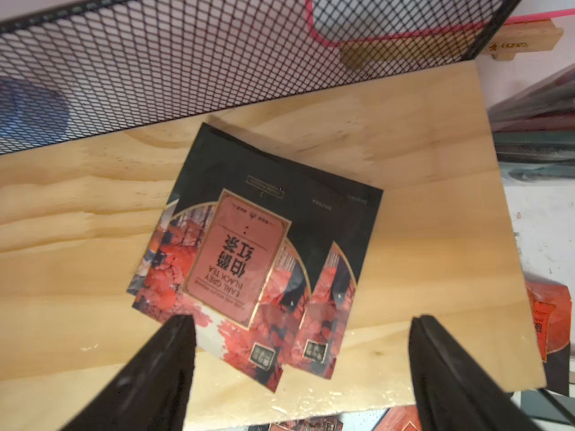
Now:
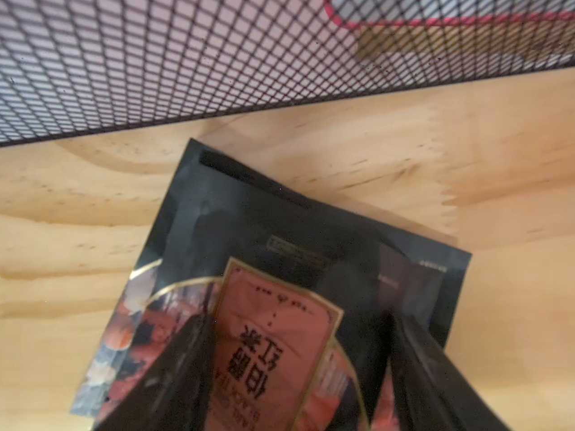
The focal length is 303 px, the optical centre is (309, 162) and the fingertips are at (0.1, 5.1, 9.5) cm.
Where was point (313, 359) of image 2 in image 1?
[274, 250]
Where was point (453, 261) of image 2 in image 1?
[371, 196]
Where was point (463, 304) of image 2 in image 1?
[379, 224]
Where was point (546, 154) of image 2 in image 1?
[438, 124]
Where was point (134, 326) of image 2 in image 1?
[162, 235]
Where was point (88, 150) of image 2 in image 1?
[142, 135]
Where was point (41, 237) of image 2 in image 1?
[115, 189]
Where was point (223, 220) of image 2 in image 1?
[220, 169]
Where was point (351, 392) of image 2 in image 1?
[298, 269]
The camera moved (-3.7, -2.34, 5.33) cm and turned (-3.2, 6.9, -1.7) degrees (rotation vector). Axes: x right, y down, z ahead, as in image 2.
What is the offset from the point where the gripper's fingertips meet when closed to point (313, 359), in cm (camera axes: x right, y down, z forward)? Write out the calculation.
Same point in image 1: (274, 250)
Lens distortion: small
Corrected for the turn = (274, 250) rotated by (3.2, -6.9, 1.7) degrees = (235, 232)
Parallax in y = 232 − 359 = -127 px
Pixels from centre = 232 − 162 = 70 px
Depth = (focal length × move down − pixels from centre × move ahead) ÷ parallax = (303 × (-2.34) − 70 × 5.33) ÷ (-127) = (-709.02 − 373.1) ÷ (-127) = -1082.12 ÷ (-127) = 8.5 cm
Right of the camera ≈ 0.1 cm
Down from the camera ≈ 5.2 cm
From the fingertips = (right, down, depth) − fingertips = (0.1, 5.2, 8.5) − (0.1, 5.1, 9.5) = (0.0, 0.1, -1.0) cm
Between the fingers? yes
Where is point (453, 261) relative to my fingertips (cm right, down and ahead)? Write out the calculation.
Same point in image 1: (371, 196)
Lens distortion: small
Corrected for the turn = (371, 196) rotated by (3.2, -6.9, 1.7) degrees = (333, 180)
Parallax in x = 333 − 453 = -120 px
Pixels from centre = 333 − 309 = 24 px
Depth = (focal length × move right − pixels from centre × move ahead) ÷ parallax = (303 × (-3.7) − 24 × 5.33) ÷ (-120) = (-1121.1 − 127.92) ÷ (-120) = -1249.02 ÷ (-120) = 10.4 cm
Right of the camera ≈ 5.0 cm
Down from the camera ≈ 3.2 cm
From the fingertips = (right, down, depth) − fingertips = (5.0, 3.2, 10.4) − (0.1, 5.1, 9.5) = (4.9, -1.9, 0.9) cm
Between the fingers? no
